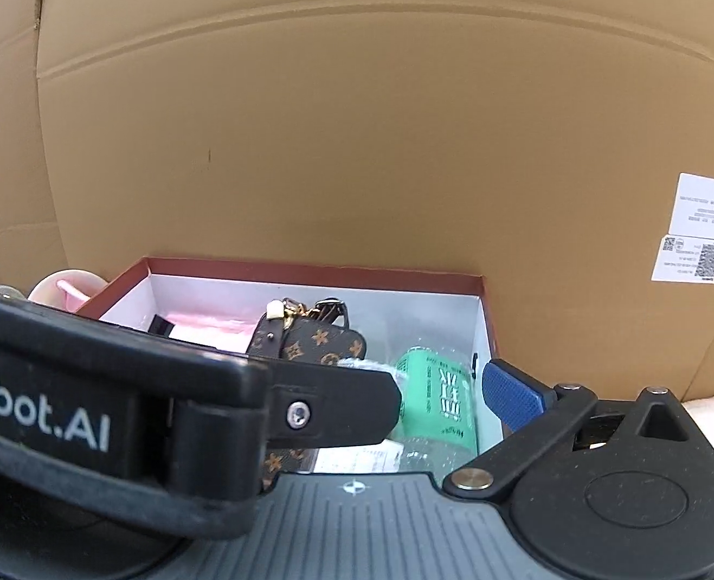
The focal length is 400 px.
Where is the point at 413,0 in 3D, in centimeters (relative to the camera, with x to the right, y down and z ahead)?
(3.6, -18.1, 20.5)

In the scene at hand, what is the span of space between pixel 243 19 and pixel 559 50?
213 millimetres

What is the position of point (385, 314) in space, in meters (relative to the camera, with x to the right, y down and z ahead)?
(0.021, 0.018, 0.301)

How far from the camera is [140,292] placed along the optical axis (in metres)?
0.316

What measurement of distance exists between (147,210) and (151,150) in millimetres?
52

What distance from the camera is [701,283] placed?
0.255 meters

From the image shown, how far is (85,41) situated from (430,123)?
11.98 inches

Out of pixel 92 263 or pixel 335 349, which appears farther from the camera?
pixel 92 263

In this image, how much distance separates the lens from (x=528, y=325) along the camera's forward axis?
0.299 metres

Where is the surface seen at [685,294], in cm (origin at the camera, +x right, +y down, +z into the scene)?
(28.2, 0.8, 26.3)

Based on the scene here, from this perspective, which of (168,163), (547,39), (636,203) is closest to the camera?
(547,39)

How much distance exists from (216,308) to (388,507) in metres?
0.300

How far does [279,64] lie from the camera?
0.237 meters

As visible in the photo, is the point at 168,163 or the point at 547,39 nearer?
the point at 547,39

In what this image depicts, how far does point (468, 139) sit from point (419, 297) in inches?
4.63

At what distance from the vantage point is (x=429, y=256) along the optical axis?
11.25 inches

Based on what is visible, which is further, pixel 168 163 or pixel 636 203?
pixel 168 163

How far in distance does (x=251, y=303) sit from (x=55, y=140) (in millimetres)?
260

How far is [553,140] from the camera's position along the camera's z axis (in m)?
0.231

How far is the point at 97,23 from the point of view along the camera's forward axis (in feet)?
0.769

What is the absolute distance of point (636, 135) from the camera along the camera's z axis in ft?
0.709

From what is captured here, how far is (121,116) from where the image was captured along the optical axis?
0.887 ft

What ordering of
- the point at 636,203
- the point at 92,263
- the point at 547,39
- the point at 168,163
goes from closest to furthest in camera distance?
the point at 547,39
the point at 636,203
the point at 168,163
the point at 92,263
